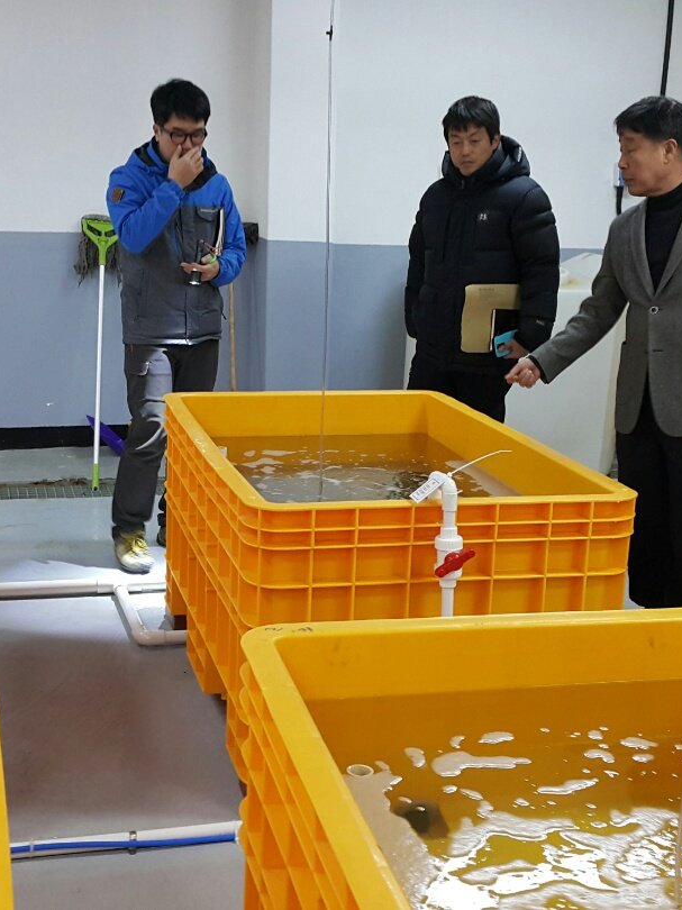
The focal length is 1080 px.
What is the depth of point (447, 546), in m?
1.63
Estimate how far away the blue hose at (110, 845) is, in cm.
181.6
